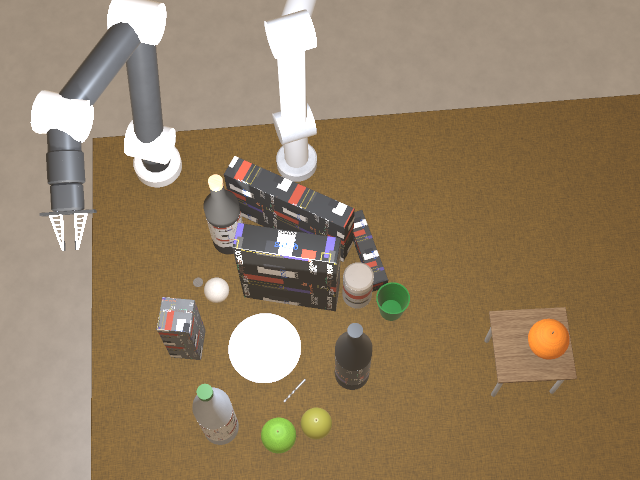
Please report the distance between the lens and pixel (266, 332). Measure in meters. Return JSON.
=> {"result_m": 2.19}
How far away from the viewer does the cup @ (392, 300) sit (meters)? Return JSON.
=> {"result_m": 2.22}
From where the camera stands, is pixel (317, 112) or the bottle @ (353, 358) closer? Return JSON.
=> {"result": "bottle @ (353, 358)"}
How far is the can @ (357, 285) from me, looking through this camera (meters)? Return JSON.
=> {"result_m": 2.11}
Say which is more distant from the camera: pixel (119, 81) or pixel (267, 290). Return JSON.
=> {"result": "pixel (119, 81)"}
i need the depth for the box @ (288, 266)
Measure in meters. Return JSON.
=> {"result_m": 2.00}
